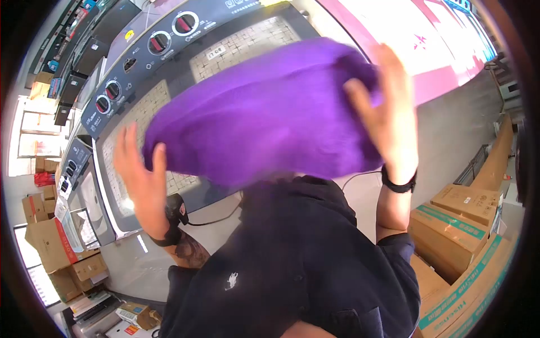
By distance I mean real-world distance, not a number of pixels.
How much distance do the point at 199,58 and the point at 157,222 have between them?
39.4 cm

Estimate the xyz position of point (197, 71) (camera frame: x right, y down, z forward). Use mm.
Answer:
(-170, -238, 366)

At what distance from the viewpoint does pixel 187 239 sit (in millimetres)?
296

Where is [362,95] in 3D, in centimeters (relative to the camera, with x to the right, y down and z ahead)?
(12.3, -8.9, 18.0)

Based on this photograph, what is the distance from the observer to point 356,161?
0.954 feet

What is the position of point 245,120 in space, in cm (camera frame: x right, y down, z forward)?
(-2.9, -6.6, 25.0)

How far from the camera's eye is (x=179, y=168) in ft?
1.028

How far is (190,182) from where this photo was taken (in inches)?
14.96

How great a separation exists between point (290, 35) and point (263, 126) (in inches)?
10.67

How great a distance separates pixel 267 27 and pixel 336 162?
1.206ft

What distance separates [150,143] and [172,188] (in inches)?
6.86

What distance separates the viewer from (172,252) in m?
0.261

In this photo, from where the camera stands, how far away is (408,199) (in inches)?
9.31

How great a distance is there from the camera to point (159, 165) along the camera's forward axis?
232 millimetres

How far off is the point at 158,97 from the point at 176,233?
0.362 m

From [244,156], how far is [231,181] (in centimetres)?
6.2

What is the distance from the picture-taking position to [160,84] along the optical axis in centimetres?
39.2

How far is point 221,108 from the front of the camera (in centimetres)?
23.3
